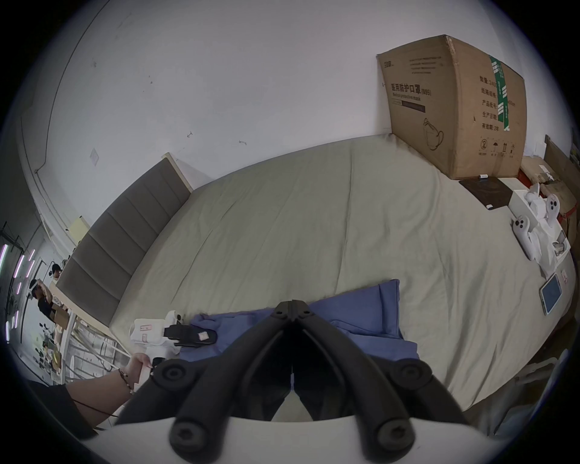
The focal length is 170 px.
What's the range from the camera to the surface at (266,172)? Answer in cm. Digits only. 85.6
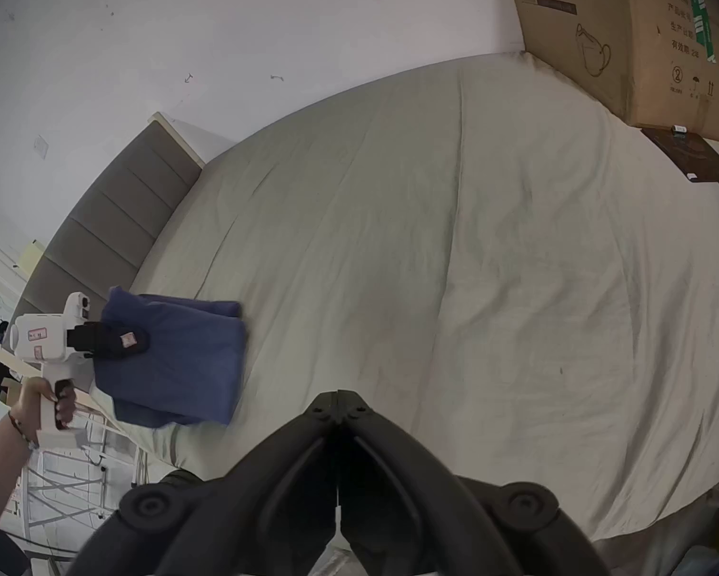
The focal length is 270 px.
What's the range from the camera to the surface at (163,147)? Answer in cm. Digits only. 87.9
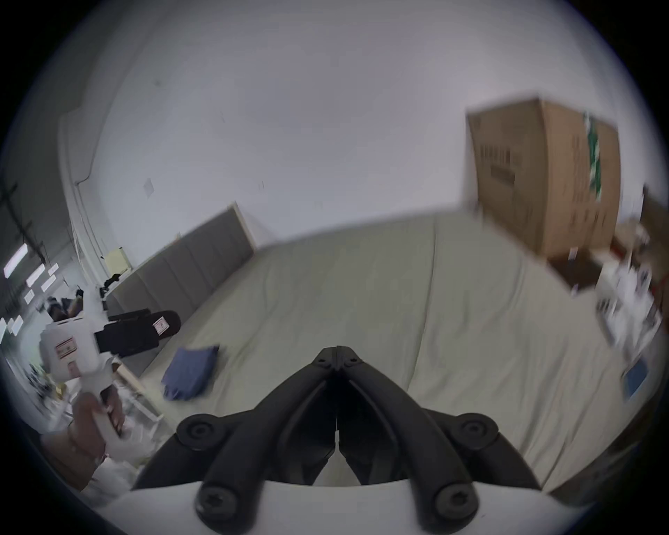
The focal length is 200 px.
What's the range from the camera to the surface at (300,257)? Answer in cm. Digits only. 101.3
